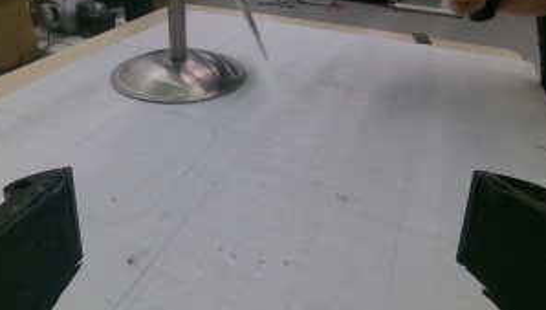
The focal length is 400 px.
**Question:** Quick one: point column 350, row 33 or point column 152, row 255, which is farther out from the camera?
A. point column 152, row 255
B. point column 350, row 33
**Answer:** B

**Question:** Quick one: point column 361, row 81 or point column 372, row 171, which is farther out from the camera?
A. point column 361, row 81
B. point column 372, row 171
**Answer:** A

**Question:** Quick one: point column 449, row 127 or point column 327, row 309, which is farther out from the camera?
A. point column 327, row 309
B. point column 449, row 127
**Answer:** B

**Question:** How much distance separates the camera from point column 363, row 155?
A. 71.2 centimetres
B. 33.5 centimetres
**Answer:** B

